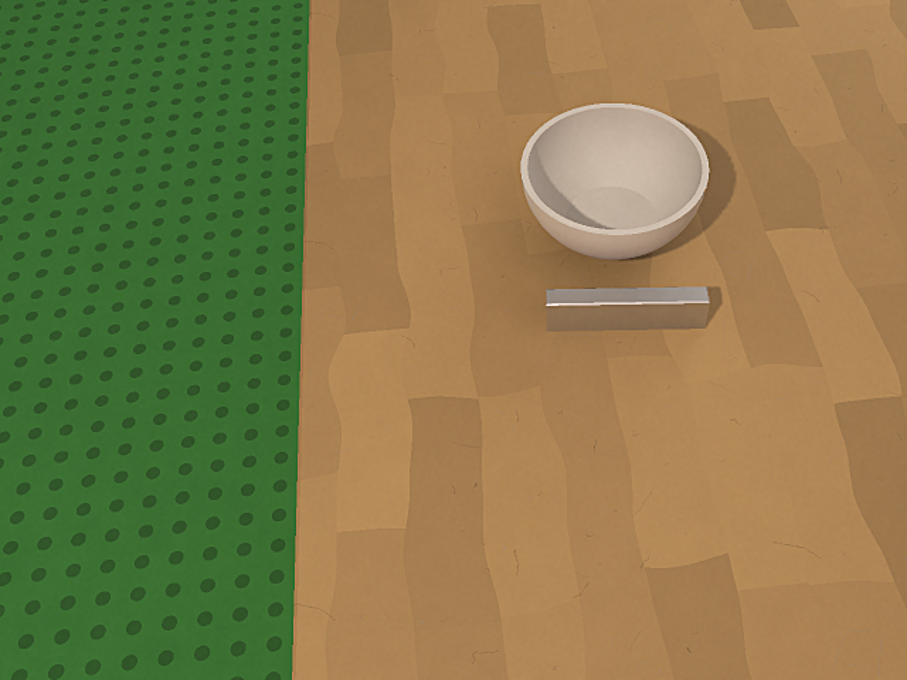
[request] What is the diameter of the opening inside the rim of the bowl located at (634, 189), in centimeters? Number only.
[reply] 9.1
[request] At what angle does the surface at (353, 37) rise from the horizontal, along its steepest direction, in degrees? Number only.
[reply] 0
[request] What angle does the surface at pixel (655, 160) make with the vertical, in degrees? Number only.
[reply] 31
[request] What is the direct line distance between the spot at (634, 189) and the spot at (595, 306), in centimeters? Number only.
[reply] 9.8
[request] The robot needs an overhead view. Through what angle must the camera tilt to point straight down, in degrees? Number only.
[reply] 37
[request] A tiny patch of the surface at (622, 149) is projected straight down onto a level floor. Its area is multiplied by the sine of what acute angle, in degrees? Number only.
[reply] 30
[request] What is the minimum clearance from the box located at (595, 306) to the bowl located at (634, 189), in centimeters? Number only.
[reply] 1.7
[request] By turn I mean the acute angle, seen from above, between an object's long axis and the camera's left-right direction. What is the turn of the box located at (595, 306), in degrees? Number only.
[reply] 3
